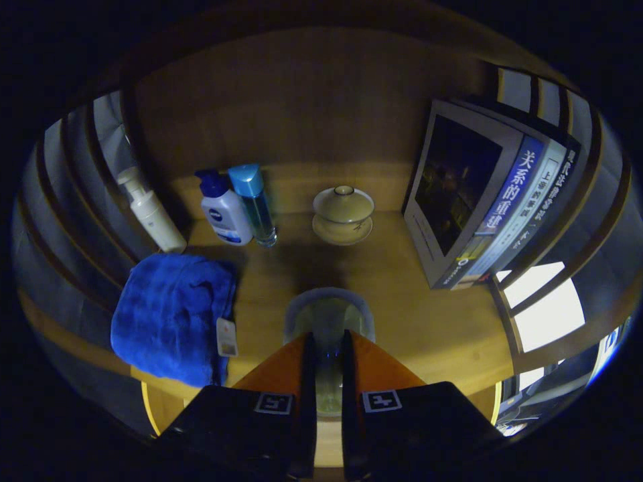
farther item, the surface at (279, 217) vs the surface at (485, 329): the surface at (279, 217)
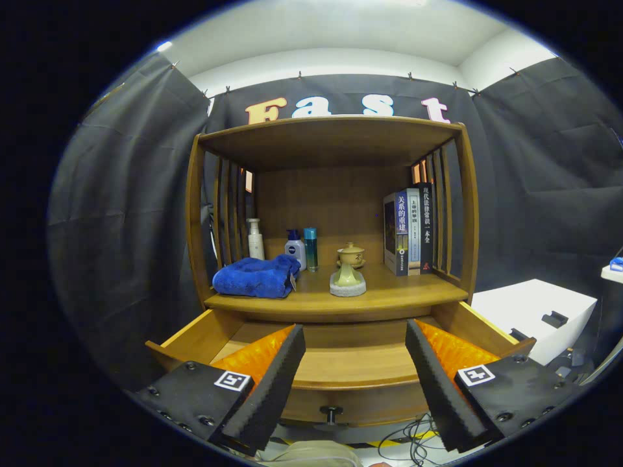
farther item, the surface at (350, 165) vs the surface at (298, 285): the surface at (350, 165)
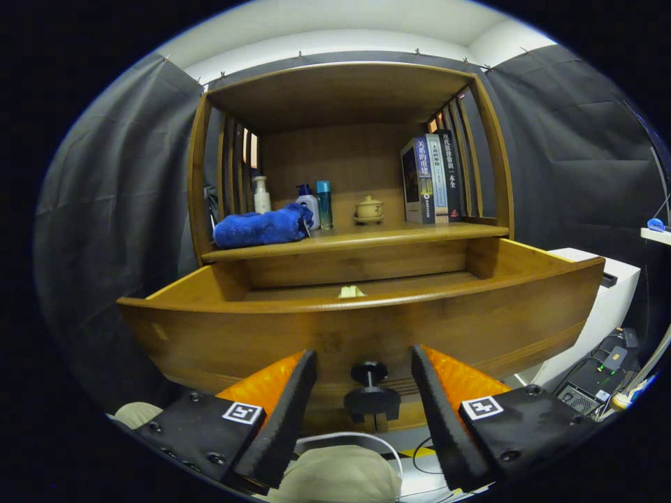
farther item, the surface at (196, 365) vs the surface at (474, 229): the surface at (474, 229)
